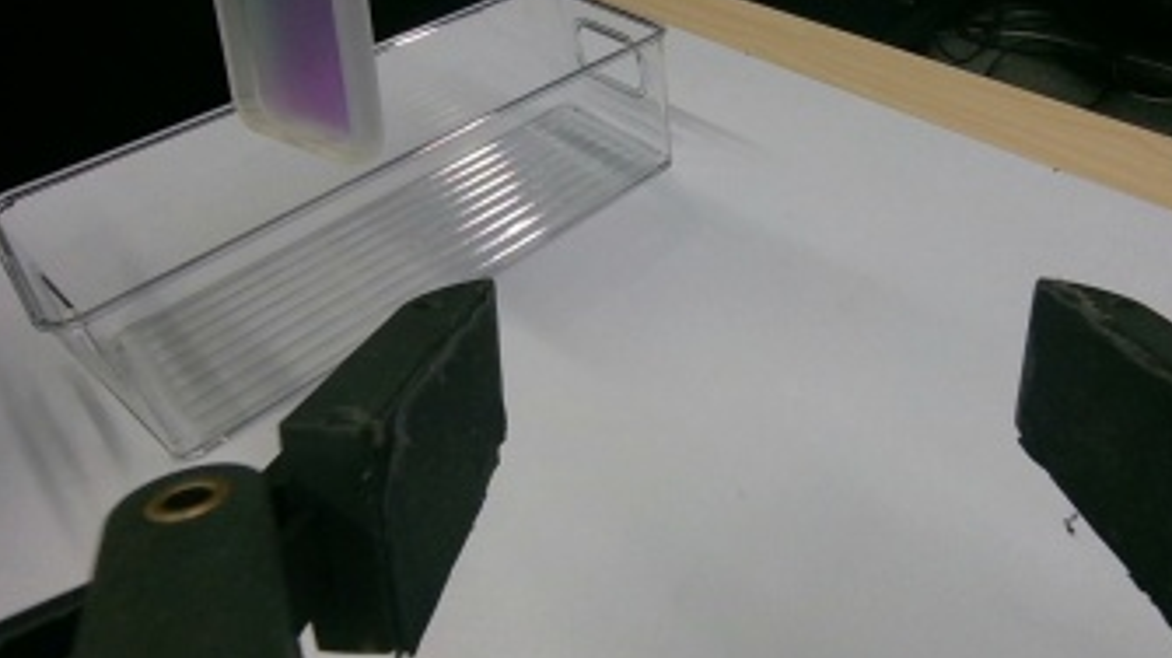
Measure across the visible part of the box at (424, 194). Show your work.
True span ≈ 25.0 cm
Endpoints: (61, 340), (665, 98)
Span in pixels = √((665 − 61)² + (340 − 98)²) = 651 px
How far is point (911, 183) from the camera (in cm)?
37.1
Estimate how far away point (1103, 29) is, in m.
1.653
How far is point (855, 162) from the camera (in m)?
0.387
